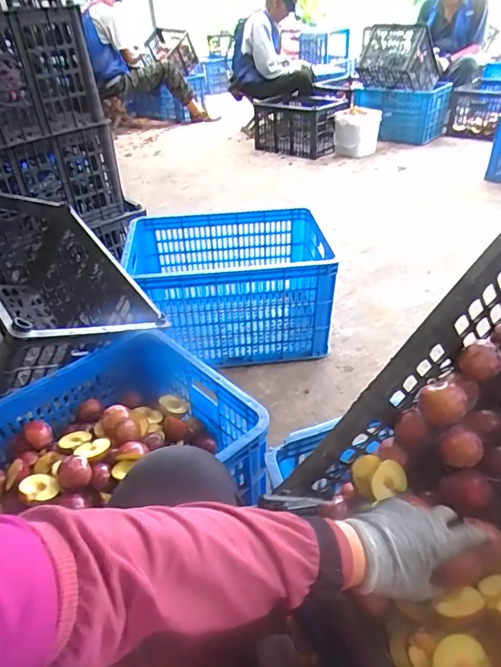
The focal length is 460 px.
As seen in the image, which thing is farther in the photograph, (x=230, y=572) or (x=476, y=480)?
(x=476, y=480)

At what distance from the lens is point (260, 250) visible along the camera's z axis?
144.4 centimetres

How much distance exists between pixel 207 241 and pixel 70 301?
0.434 metres

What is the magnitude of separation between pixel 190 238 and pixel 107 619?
3.987 ft

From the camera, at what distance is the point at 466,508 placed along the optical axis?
1.785 ft

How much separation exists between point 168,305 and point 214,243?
332mm

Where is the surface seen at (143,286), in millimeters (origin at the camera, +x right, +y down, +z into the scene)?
(-254, -112, 1096)

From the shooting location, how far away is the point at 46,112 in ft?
3.756

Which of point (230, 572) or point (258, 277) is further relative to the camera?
point (258, 277)

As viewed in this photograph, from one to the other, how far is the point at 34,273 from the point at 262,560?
1.095 metres

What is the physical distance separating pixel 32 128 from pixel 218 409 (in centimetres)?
74.3

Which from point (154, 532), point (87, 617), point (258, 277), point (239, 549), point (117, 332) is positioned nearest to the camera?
point (87, 617)

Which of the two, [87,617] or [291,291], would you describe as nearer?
[87,617]

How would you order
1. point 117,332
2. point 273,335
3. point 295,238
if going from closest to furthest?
point 117,332, point 273,335, point 295,238

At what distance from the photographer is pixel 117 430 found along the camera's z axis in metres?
0.803

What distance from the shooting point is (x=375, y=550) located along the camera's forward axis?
0.419m

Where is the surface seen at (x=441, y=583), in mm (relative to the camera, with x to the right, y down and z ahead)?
(192, 252, 465)

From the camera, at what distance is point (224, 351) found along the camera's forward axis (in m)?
1.251

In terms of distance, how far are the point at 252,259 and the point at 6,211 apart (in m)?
0.712

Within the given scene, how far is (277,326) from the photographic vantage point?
1.207 meters

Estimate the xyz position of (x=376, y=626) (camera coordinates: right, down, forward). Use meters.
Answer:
(0.137, 0.319, 0.503)

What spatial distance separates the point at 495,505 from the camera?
1.710 feet

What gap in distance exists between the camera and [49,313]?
1.215m
